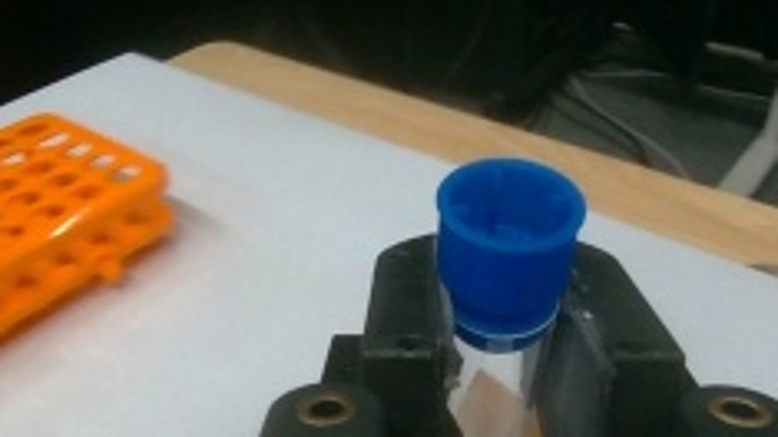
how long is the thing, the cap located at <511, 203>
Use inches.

0.7 inches

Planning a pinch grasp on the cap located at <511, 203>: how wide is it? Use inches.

0.5 inches

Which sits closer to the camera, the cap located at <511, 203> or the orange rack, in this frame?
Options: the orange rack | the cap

the cap

